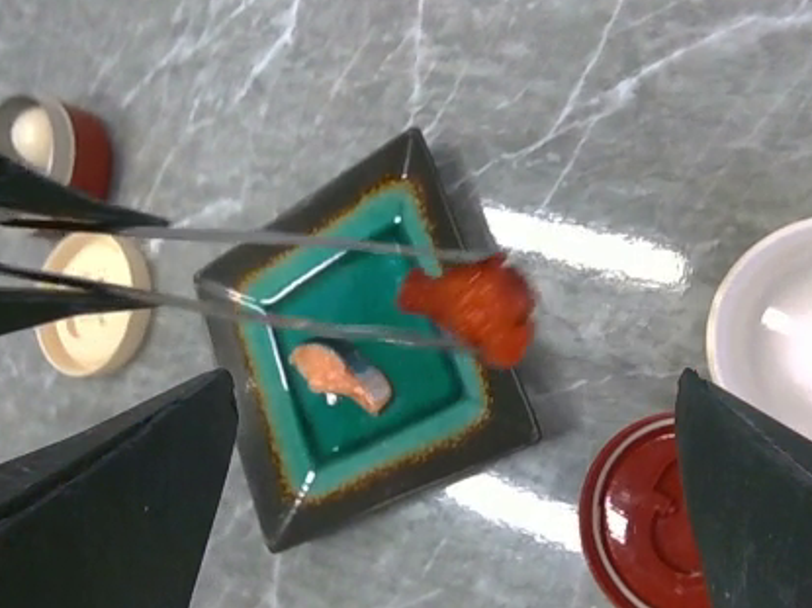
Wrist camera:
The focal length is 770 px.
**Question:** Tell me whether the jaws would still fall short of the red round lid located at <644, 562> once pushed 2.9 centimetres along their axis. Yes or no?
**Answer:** Yes

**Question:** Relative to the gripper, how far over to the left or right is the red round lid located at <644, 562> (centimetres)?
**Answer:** Right by 9.3 centimetres

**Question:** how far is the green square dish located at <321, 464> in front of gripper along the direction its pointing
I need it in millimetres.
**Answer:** About 152 millimetres

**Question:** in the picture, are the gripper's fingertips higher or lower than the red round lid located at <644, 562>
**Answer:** Higher

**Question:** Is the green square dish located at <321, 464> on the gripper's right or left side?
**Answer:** Left

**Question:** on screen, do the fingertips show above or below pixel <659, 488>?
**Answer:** Above

